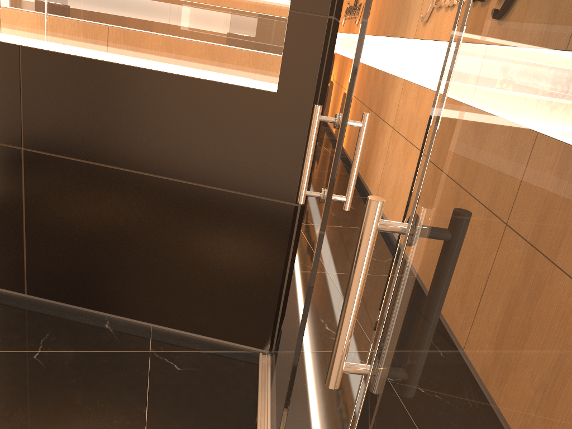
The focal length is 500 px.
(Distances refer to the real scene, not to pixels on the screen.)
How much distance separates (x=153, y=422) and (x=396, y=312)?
193 centimetres

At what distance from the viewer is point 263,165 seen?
7.95 feet

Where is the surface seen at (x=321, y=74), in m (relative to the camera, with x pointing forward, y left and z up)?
(2.10, -0.15, 0.59)

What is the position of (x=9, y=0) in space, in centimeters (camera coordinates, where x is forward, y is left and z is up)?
(236, 131, 102)

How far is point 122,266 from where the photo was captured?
2.73m

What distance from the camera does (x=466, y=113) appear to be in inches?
20.1

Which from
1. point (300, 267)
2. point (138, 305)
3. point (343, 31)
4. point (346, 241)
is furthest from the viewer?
point (346, 241)

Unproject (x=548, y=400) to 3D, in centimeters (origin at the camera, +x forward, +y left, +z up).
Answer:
(32, -17, -12)

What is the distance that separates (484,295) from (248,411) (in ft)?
7.14

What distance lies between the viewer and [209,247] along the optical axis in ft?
8.57

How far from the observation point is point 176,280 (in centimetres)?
271

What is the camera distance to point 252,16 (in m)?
2.21

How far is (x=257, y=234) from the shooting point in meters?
2.54

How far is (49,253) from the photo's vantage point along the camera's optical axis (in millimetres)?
2777

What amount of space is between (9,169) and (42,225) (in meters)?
0.34

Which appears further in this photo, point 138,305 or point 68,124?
point 138,305

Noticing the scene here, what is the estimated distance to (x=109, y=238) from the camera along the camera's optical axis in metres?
2.69

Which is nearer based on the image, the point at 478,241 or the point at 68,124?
the point at 478,241

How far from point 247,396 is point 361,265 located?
1984 mm

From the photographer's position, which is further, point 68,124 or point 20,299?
point 20,299

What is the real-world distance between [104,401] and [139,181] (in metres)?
1.07

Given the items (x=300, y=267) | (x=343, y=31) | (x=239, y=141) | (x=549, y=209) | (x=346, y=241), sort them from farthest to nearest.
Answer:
(x=346, y=241) → (x=239, y=141) → (x=300, y=267) → (x=343, y=31) → (x=549, y=209)

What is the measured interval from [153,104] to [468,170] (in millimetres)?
2144
